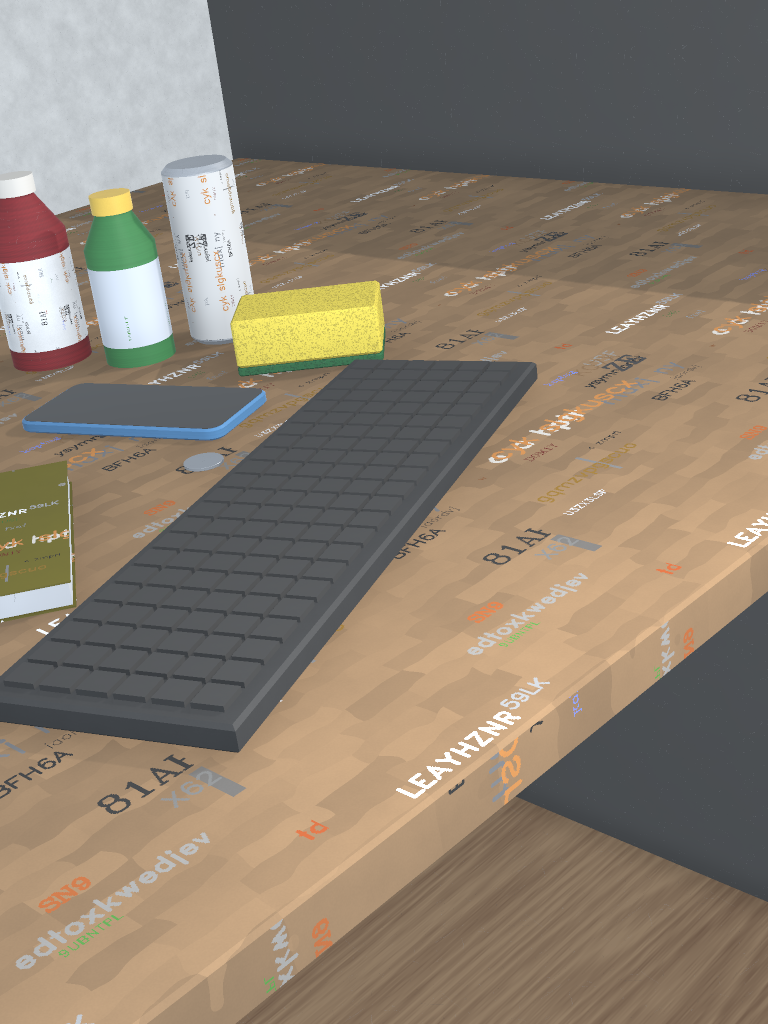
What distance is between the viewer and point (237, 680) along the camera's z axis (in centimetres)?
63.0

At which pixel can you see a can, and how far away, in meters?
(208, 243), 1.086 meters

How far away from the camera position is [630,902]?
5.584 ft

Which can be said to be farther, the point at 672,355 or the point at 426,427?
the point at 672,355

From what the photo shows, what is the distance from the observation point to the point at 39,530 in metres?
0.805

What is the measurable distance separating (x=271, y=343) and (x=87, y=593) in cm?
32.6

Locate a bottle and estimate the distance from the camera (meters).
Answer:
(126, 284), 1.070 meters

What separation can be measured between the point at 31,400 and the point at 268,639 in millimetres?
463

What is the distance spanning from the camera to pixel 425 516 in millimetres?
789

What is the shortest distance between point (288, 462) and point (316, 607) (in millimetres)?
176

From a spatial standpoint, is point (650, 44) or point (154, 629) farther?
point (650, 44)

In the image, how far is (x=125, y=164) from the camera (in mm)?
3899

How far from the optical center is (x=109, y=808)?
585mm

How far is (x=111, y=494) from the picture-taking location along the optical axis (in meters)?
0.879

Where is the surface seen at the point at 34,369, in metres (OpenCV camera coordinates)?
(-0.264, -0.108, 1.117)

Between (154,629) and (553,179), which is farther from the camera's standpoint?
(553,179)

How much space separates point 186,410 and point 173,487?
10.9 cm

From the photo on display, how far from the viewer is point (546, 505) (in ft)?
2.596

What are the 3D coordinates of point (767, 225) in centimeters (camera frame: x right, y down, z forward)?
(32.1, -24.0, 123.8)
